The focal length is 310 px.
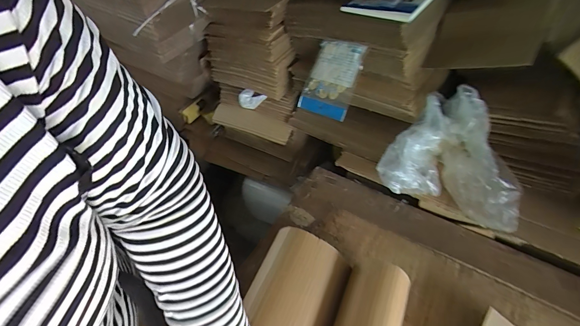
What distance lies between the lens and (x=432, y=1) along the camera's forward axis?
65.8 centimetres

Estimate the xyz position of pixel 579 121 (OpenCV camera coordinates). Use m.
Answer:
(0.511, -0.073, 0.542)

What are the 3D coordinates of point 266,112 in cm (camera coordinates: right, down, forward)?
(-6.9, -15.0, 90.6)

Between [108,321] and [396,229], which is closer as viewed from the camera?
[108,321]

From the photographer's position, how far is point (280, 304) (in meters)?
0.47

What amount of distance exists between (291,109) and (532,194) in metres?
0.59

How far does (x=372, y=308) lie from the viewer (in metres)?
0.47

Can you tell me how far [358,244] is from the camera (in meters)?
0.64

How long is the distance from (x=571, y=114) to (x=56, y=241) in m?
0.74

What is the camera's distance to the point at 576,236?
57.0cm

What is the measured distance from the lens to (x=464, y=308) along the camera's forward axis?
0.55 meters

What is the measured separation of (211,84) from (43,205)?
101.6cm

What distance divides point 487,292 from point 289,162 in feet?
1.87

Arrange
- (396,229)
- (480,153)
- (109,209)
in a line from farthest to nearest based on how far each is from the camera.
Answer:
1. (396,229)
2. (480,153)
3. (109,209)

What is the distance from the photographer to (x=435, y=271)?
585 mm

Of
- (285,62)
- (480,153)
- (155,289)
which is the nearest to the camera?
(155,289)

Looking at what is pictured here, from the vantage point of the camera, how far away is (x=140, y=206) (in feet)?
0.89

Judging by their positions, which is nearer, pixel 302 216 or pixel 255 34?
pixel 302 216

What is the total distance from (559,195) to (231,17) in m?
0.92

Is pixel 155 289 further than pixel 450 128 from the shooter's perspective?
No

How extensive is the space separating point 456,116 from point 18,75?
686mm

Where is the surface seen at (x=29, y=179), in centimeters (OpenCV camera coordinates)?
(-13.4, 0.9, 15.8)

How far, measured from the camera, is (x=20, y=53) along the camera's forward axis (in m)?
0.15
